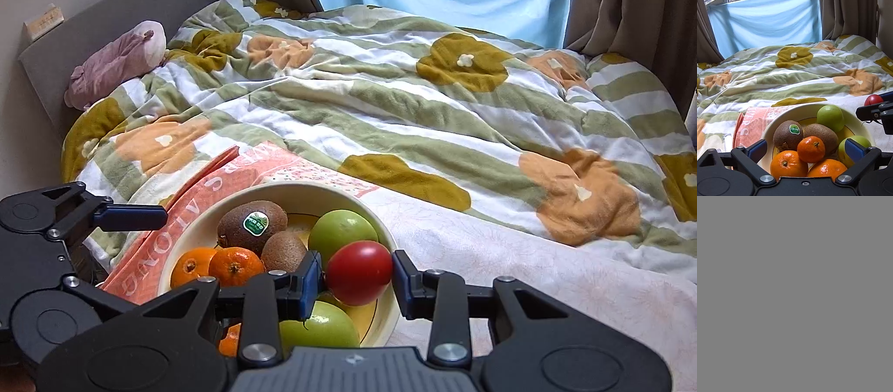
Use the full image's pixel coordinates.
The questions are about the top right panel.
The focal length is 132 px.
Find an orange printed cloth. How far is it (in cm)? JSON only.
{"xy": [752, 124], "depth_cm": 28.6}
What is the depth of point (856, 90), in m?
0.61
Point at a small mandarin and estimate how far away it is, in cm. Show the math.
Location: (811, 149)
Edges: (798, 154), (824, 145)
Size in pixels = sqrt((824 - 798)^2 + (154 - 145)^2) = 28 px
True size ≈ 3.8 cm
Depth = focal length * true size / size in pixels = 132 * 3.8 / 28 = 17.9 cm
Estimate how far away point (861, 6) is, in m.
0.91
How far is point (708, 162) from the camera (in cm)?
7.4
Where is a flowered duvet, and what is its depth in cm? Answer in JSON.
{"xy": [790, 72], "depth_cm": 73.8}
